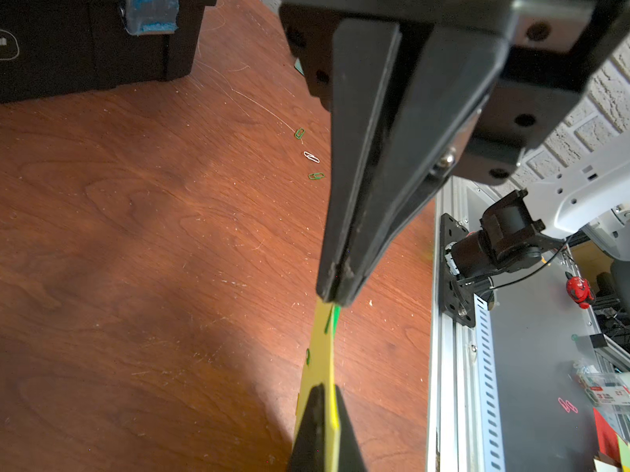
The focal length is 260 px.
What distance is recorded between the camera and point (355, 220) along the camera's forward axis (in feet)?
0.279

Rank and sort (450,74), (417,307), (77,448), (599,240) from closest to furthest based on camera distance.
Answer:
(450,74) < (77,448) < (417,307) < (599,240)

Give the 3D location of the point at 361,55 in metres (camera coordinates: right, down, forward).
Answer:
(0.015, -0.053, 0.084)

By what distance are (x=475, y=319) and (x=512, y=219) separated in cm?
15.5

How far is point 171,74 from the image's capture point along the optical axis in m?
0.309

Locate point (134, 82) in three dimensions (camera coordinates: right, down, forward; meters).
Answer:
(-0.190, -0.152, 0.294)

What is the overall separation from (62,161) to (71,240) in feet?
0.227

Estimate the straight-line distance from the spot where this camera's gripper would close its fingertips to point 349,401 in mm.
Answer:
196

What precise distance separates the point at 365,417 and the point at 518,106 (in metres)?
0.273

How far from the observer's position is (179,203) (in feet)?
0.870

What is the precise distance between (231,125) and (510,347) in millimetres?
532

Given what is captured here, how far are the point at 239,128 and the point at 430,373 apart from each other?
37.6 cm

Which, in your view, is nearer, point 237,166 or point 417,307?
point 237,166

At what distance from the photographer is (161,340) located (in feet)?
0.690

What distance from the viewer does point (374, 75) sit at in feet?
0.270

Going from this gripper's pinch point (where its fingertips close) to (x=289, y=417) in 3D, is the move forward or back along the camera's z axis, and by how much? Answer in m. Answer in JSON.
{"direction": "forward", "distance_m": 0.134}

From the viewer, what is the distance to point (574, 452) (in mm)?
387

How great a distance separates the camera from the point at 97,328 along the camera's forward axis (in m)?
0.196

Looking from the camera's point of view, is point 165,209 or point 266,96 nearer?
point 165,209

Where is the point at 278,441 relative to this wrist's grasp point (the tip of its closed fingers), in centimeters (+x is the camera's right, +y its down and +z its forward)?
(-3.4, 10.6, 12.2)

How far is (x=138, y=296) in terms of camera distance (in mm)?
216

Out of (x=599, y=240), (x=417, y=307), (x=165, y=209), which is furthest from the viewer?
(x=599, y=240)

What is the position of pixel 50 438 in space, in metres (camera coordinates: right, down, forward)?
(-0.159, 0.115, 0.164)

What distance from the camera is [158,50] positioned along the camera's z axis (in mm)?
275

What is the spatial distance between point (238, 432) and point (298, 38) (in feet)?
0.799

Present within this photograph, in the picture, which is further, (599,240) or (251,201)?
(599,240)

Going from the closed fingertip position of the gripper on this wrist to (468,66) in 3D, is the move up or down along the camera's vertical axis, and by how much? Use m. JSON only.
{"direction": "up", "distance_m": 0.096}
